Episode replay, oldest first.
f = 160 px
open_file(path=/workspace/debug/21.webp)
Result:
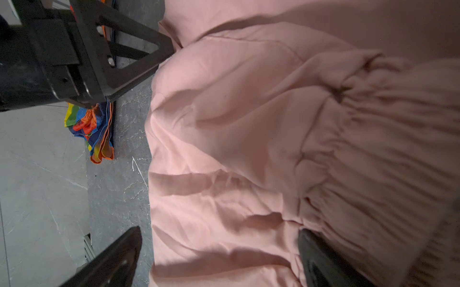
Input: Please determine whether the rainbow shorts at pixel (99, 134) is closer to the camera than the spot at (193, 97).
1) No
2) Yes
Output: 1
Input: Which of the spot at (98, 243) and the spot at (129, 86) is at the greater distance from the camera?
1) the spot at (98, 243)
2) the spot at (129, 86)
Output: 1
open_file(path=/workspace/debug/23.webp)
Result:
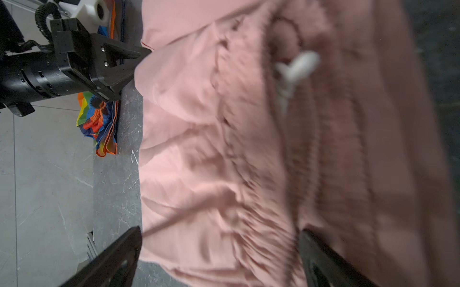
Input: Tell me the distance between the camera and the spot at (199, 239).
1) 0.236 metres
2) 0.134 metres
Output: 2
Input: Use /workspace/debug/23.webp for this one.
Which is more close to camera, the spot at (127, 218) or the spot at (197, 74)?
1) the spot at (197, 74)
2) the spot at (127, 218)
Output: 1
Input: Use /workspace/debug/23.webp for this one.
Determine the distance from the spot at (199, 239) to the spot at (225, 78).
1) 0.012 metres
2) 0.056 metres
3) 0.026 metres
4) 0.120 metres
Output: 4
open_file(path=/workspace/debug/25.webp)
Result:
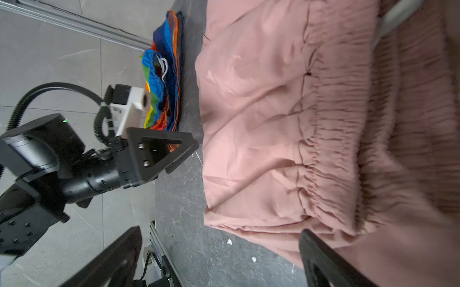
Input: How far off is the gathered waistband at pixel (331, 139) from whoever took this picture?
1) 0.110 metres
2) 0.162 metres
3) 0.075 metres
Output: 1
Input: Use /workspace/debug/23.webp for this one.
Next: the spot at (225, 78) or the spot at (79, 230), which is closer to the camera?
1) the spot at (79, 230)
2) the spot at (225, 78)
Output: 2
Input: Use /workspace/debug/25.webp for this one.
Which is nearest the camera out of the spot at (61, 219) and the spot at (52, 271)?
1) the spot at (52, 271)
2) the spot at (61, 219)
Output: 2
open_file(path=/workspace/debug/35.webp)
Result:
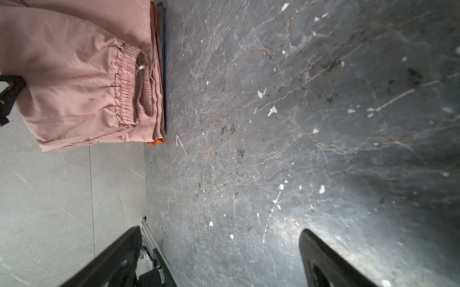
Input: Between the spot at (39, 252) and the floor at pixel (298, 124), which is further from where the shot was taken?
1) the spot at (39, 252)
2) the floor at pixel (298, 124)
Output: 1
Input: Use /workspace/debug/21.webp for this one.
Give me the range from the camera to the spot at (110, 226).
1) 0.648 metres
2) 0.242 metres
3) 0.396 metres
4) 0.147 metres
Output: 3
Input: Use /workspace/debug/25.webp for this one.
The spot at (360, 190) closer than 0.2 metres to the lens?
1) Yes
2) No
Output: 1
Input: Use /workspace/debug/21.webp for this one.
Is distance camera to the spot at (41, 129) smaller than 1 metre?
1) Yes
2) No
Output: 1
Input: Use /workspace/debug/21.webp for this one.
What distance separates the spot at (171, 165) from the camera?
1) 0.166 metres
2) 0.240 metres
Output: 1
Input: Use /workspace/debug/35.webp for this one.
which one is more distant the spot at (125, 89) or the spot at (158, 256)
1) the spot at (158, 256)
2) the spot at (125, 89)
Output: 1
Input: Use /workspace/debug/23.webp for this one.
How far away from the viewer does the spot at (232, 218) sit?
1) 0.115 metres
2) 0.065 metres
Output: 1
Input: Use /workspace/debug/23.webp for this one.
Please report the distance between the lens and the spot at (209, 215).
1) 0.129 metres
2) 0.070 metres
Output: 1
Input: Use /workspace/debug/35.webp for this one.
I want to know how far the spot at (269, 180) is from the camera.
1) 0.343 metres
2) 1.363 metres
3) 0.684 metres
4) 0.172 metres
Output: 4
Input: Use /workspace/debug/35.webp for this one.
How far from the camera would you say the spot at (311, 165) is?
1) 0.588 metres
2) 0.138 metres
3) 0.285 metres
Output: 2
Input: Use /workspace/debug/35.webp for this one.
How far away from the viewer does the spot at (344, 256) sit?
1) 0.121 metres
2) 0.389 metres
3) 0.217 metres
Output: 1
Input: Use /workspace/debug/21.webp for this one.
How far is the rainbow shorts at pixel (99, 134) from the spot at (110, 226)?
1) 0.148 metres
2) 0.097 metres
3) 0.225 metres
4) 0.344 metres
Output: 3
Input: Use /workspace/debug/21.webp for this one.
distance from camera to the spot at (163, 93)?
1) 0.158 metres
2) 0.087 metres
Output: 1
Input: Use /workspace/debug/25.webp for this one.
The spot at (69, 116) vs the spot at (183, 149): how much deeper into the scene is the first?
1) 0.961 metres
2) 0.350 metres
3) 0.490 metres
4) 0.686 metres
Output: 2
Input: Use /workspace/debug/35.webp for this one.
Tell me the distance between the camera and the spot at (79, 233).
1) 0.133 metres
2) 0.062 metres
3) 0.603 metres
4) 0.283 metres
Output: 3
